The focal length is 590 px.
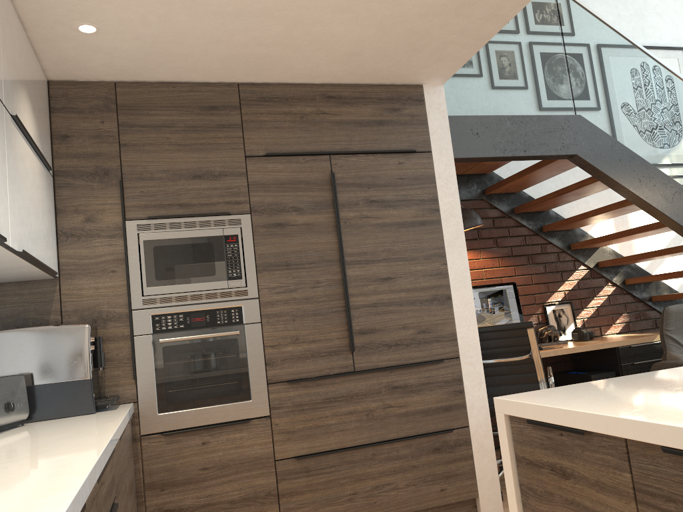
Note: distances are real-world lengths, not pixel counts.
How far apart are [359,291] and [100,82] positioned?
1.65 metres

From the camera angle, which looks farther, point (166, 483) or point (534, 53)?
point (534, 53)

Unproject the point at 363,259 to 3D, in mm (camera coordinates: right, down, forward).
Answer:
(118, 19, 3121)

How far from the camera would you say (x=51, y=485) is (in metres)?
1.12

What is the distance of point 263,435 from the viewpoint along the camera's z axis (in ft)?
9.34

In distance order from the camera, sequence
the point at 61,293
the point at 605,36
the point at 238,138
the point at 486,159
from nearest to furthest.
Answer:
the point at 61,293 → the point at 238,138 → the point at 486,159 → the point at 605,36

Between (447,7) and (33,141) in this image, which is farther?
(447,7)

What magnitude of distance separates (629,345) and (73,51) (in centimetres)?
411

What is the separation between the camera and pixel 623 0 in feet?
18.7

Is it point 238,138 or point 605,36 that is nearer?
point 238,138

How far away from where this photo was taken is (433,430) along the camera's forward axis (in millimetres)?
3090

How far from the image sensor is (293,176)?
10.1ft

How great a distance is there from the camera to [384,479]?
9.77 ft

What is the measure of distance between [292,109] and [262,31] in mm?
591

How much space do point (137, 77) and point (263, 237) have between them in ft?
3.25

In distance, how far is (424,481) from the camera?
9.96 feet

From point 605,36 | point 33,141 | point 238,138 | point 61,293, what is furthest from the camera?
point 605,36

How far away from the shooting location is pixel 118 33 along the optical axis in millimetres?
2466

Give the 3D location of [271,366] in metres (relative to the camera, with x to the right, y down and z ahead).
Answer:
(-0.35, 0.54, 2.90)

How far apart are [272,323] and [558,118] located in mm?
2290

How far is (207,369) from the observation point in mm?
4802

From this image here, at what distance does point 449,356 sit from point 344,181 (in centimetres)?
109

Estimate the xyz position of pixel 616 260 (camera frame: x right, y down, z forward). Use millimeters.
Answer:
(2298, 36, 4941)
